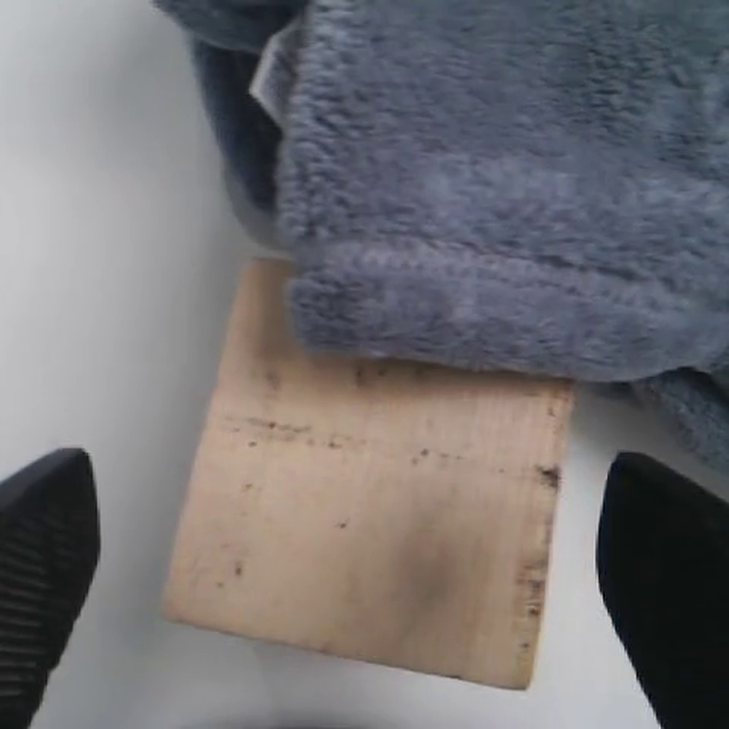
<question>What does the arm have to do, in the gripper's frame, to bring its fingertips to the grey towel at (523, 199), in cm? Tell me briefly.</question>
<answer>About 3.3 cm right, 4.9 cm up and 3.7 cm forward.</answer>
